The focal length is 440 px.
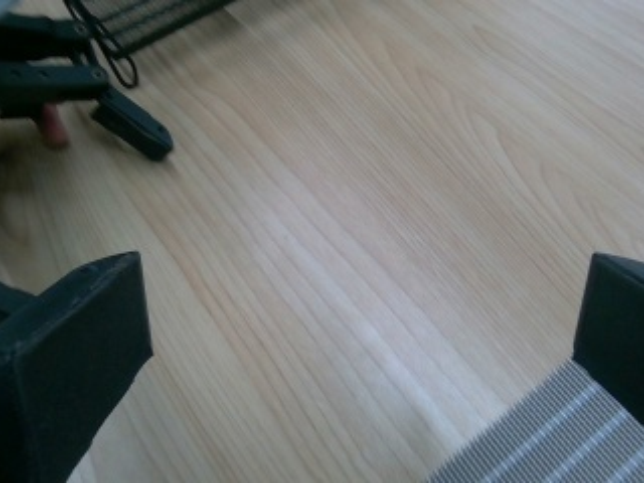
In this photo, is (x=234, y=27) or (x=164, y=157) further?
(x=234, y=27)

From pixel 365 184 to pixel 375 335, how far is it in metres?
0.079

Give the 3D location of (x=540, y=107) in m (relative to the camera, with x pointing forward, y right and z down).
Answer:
(0.245, 0.123, -0.075)

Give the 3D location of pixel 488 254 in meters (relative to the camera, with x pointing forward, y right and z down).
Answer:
(0.203, 0.077, 0.006)

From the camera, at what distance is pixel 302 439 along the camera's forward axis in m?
0.168

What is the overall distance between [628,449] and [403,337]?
0.091m

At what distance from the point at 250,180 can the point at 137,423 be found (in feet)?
0.407

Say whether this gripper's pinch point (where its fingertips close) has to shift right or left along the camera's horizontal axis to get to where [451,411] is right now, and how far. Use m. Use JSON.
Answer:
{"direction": "right", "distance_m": 0.042}

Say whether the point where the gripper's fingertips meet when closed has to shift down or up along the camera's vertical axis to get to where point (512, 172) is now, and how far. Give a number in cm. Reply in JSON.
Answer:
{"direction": "up", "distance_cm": 4.2}

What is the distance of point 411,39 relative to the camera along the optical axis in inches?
10.89

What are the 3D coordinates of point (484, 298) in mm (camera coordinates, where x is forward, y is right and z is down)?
(192, 71, 25)

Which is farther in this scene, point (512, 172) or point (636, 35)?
point (636, 35)

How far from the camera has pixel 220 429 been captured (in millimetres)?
171

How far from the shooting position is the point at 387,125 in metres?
0.243

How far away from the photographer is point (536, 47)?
0.269m

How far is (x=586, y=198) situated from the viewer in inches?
8.47

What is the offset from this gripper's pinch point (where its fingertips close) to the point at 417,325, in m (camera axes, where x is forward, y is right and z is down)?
(0.076, 0.032, 0.029)

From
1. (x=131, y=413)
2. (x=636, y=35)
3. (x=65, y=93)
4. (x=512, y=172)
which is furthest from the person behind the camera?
(x=636, y=35)

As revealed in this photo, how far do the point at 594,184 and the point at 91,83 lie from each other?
0.823ft

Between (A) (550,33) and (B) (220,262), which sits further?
(A) (550,33)

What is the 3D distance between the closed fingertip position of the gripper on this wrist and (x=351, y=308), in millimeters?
84

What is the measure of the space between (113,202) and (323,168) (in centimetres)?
11.1

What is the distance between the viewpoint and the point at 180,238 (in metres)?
0.214

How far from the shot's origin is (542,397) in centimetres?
17.1

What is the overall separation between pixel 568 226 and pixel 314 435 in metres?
0.151

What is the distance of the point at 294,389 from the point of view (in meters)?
0.177

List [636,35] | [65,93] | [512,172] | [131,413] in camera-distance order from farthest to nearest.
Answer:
[636,35], [512,172], [65,93], [131,413]
